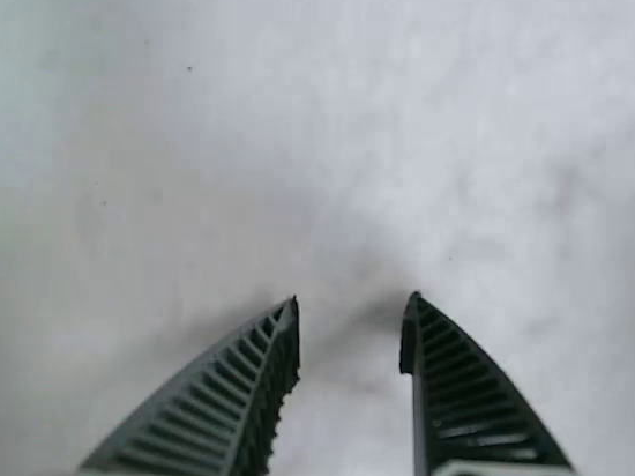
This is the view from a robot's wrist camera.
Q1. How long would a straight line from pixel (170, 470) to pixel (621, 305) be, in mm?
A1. 105 millimeters.

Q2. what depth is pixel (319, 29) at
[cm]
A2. 12.6 centimeters.

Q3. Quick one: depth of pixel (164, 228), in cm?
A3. 13.5 centimeters.

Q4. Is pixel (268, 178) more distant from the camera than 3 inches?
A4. Yes.

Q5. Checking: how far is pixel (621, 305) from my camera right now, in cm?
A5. 12.3 centimeters.

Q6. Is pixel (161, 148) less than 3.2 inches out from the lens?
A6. No.

